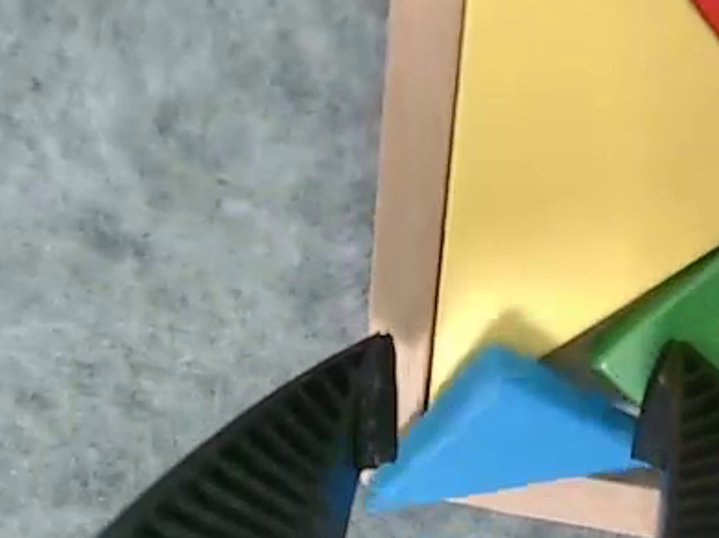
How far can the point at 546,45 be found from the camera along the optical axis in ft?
0.356

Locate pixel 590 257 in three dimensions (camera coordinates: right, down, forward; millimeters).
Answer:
(34, -2, 119)

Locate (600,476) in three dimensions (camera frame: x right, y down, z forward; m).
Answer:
(0.039, 0.034, 0.133)

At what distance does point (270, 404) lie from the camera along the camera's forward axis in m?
0.111

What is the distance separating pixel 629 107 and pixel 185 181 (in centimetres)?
7.1

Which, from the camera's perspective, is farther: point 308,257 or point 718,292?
point 308,257

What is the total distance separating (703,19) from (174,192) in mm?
85

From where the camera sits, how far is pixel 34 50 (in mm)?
136

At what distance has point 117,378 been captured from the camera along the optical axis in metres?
0.159

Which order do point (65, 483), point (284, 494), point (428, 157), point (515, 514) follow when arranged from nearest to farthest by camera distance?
point (284, 494) → point (428, 157) → point (515, 514) → point (65, 483)

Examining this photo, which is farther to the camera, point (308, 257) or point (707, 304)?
point (308, 257)

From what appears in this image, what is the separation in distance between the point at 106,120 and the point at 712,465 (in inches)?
4.06

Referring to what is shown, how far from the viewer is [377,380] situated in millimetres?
118

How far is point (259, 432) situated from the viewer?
10.6 centimetres

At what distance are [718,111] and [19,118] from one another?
0.108 m

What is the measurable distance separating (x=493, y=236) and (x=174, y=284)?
0.057 m

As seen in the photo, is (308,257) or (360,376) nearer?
(360,376)

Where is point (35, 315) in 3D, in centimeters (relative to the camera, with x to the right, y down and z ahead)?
(-5.7, 0.8, 15.8)

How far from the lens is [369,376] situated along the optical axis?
0.117 meters

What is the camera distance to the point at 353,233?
0.134 m

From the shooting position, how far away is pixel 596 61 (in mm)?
107

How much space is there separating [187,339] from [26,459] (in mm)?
48

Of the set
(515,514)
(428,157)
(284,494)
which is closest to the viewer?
(284,494)
